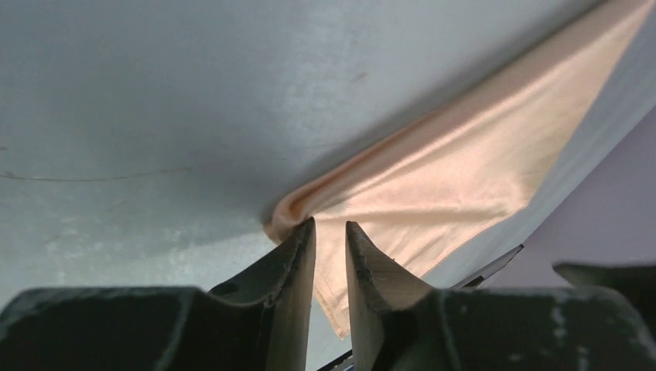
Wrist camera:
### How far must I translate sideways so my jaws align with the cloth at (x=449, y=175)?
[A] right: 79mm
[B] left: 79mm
[A]

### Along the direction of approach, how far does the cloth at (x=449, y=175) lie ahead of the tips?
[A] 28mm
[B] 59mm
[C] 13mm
[B]

